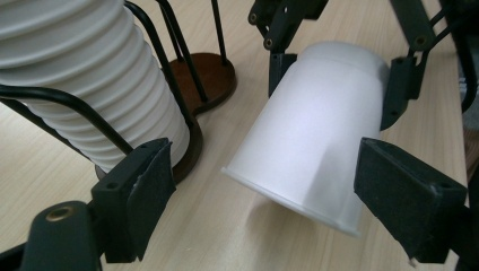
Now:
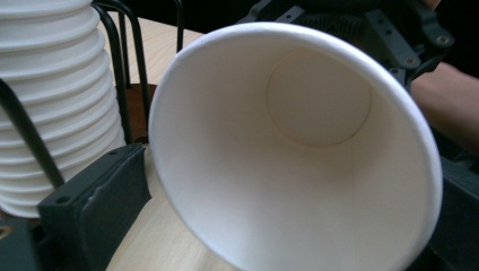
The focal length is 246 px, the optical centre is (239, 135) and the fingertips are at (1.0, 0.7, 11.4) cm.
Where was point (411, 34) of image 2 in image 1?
out of view
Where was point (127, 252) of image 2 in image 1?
[200, 206]
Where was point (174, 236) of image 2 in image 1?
[234, 193]
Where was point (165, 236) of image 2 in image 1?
[227, 193]
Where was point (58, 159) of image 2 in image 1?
[123, 134]
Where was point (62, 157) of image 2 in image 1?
[126, 132]
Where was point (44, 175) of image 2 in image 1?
[117, 148]
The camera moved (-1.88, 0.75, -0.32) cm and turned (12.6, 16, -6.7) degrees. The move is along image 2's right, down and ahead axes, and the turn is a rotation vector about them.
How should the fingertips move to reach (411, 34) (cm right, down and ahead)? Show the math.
In image 1: out of view, so can't triangulate
Depth by eye ≈ 13.7 cm
Right of the camera = (x - centre x) * depth / focal length = (411 - 239) * 13.7 / 246 = 9.6 cm
Down from the camera = (y - centre y) * depth / focal length = (34 - 135) * 13.7 / 246 = -5.6 cm
Offset = (right, down, depth) - fingertips = (9.6, -5.6, 13.7) - (1.0, 0.7, 11.4) = (8.6, -6.3, 2.3) cm
Would the fingertips close on that exact spot? no
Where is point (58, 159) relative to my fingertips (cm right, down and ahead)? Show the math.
In image 1: (123, 134)
Lens distortion: small
Without the rotation = (123, 134) rotated by (-12.6, -16, 6.7) degrees = (17, 173)
Parallax in x = 17 - 58 = -41 px
Pixels from centre = 17 - 239 = -222 px
Depth = (focal length * move right - pixels from centre * move ahead) / parallax = (246 * (-1.88) - (-222) * (-0.32)) / (-41) = (-462.48 - 71.04) / (-41) = -533.52 / (-41) = 13.0 cm
Right of the camera = (x - centre x) * depth / focal length = (58 - 239) * 13.0 / 246 = -9.6 cm
Down from the camera = (y - centre y) * depth / focal length = (159 - 135) * 13.0 / 246 = 1.3 cm
Offset = (right, down, depth) - fingertips = (-9.6, 1.3, 13.0) - (1.0, 0.7, 11.4) = (-10.6, 0.6, 1.6) cm
Would the fingertips close on that exact spot? no
